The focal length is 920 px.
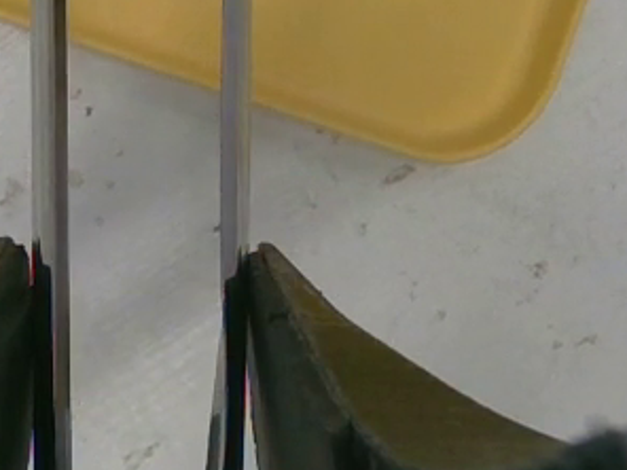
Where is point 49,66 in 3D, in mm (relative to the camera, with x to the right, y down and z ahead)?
(-73, -46, 243)

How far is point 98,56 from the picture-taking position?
0.819ft

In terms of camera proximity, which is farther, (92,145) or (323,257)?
(323,257)

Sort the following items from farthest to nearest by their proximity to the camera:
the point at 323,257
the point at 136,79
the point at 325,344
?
the point at 323,257 → the point at 136,79 → the point at 325,344

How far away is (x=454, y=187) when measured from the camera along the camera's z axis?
28.5 centimetres

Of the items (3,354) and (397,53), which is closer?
(3,354)

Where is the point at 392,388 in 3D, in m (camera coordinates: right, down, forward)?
(0.007, 0.014, 0.089)

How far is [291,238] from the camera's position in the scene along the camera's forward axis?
0.276 meters

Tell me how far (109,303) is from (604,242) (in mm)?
153

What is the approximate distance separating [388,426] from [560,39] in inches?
8.56

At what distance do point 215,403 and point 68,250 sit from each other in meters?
0.061

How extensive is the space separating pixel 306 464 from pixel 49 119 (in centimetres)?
18.7

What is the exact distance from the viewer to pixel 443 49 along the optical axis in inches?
10.79

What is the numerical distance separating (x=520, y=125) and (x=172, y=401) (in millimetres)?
129

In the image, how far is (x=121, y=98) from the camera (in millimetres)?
255

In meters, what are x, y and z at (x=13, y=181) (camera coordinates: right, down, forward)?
(-0.085, -0.015, 0.252)

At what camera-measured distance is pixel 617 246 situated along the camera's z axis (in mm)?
302

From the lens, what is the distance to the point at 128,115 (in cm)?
25.6

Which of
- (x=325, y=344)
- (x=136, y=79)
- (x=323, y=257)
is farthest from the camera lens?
(x=323, y=257)

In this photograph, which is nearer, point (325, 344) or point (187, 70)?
point (325, 344)

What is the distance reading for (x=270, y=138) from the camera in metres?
0.268

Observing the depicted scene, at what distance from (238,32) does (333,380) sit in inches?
7.17

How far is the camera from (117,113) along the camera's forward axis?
25.5cm
